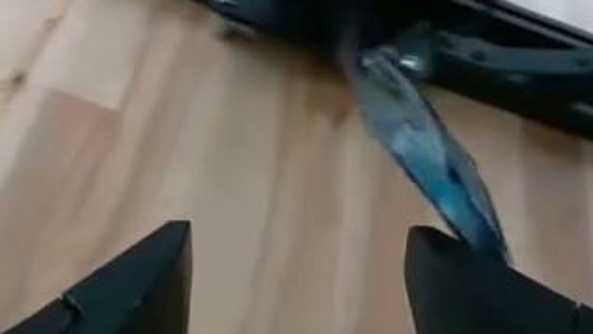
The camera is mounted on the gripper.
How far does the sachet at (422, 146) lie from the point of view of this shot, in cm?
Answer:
It's about 10.5 cm away.
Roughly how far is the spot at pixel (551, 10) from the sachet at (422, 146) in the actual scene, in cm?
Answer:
Estimated: 38.2 cm.
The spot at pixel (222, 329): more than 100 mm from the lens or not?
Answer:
yes
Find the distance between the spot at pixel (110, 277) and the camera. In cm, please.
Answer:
I'd estimate 8.1 cm.
